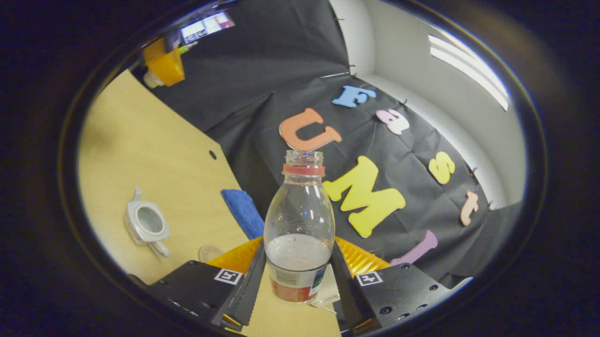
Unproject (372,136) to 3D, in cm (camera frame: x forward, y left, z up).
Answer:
(83.2, -43.4, 24.8)

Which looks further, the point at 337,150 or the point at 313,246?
the point at 337,150

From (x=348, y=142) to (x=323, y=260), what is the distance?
0.82m

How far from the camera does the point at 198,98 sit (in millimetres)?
691

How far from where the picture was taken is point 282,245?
9.4 centimetres

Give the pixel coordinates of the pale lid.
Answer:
[150, 80]

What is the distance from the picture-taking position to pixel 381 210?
0.61 meters

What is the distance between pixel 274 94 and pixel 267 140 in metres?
0.50

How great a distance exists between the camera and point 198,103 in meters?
0.71

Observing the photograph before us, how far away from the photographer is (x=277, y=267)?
93 mm

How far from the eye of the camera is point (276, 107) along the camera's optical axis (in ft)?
3.14

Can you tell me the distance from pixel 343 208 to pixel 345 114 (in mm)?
708

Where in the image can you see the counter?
(140, 155)

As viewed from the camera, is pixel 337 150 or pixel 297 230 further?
pixel 337 150

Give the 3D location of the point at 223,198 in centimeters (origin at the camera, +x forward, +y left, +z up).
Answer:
(45.7, 26.4, -10.0)

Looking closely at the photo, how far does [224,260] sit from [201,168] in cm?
52.5

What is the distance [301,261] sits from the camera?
90mm

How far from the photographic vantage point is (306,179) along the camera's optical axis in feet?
0.33

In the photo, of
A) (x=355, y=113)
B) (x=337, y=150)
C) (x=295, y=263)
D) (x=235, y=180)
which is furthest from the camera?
(x=355, y=113)
